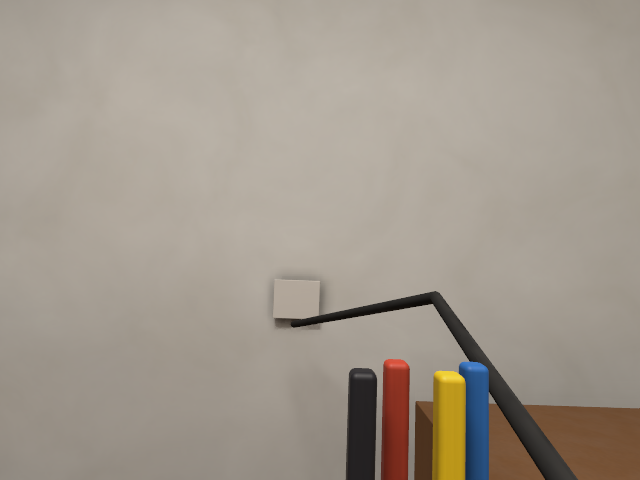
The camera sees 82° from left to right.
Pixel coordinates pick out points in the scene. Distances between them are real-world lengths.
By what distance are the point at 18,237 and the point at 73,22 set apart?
0.620 m

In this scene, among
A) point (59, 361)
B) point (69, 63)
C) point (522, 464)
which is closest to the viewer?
point (522, 464)

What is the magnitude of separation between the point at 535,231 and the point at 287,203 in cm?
68.4

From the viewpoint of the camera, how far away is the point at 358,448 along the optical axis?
4.09 inches

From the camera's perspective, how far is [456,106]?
1.028m

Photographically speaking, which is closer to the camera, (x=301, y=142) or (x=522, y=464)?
(x=522, y=464)

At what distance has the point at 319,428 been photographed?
0.952m

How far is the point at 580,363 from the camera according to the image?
975mm

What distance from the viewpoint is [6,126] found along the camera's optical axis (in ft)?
3.299

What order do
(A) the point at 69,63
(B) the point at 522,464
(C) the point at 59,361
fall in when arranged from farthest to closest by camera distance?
(A) the point at 69,63
(C) the point at 59,361
(B) the point at 522,464

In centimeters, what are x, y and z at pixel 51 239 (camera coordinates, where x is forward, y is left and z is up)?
(98.2, 72.2, 0.1)

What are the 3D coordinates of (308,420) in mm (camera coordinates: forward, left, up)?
(953, 30, -471)

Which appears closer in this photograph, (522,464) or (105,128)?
(522,464)

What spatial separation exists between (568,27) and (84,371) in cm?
164.1

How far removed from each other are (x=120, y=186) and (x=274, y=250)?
17.94 inches

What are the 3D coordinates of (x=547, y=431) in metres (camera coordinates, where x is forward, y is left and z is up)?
(0.621, -0.387, -0.325)

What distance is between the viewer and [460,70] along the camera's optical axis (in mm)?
1037

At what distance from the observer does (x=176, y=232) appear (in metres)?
0.988

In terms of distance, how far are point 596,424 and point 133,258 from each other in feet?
3.568

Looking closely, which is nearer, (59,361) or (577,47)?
(59,361)

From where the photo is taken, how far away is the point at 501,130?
1024 millimetres

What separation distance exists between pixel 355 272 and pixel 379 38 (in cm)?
66.8

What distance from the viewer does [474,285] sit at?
0.988m
